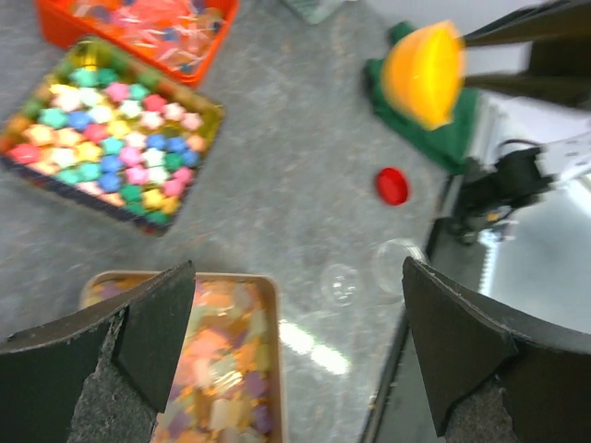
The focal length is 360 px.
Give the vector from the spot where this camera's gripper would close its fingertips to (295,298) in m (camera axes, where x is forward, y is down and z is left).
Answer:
(0.309, 0.077, 0.006)

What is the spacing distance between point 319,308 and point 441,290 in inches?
14.64

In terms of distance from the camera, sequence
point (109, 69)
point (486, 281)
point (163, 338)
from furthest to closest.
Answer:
point (486, 281)
point (109, 69)
point (163, 338)

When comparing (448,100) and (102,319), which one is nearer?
(102,319)

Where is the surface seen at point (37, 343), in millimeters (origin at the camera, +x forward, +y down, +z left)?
(69, 23, 51)

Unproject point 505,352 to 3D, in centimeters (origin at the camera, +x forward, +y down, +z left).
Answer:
(7.4, 2.7, -4.2)

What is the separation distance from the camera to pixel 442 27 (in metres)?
0.242

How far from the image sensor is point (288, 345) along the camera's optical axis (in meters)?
0.435

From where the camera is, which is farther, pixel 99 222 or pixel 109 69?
pixel 109 69

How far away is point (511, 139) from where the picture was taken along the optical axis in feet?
2.717

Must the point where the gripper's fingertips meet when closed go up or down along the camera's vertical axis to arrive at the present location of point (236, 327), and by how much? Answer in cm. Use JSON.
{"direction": "down", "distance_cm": 9.7}

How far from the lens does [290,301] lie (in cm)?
45.4

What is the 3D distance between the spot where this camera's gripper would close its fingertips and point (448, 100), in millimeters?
188

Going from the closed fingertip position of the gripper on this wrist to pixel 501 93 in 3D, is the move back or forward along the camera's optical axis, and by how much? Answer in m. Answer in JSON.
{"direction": "forward", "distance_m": 0.125}

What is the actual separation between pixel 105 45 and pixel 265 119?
214mm

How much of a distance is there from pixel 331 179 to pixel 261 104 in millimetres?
150

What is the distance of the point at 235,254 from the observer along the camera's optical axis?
0.440m

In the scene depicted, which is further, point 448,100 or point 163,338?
point 448,100

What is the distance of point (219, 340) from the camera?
1.272 feet

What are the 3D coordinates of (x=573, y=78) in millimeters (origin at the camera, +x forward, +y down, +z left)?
(242, -97, -184)

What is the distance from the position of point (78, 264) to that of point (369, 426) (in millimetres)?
388

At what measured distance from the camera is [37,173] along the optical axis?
1.076 feet

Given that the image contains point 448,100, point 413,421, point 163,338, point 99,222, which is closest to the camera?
point 163,338

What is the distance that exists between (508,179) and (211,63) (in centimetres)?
48.9

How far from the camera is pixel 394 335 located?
511 mm

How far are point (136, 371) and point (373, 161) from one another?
0.547 meters

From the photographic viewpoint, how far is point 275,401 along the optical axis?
14.67 inches
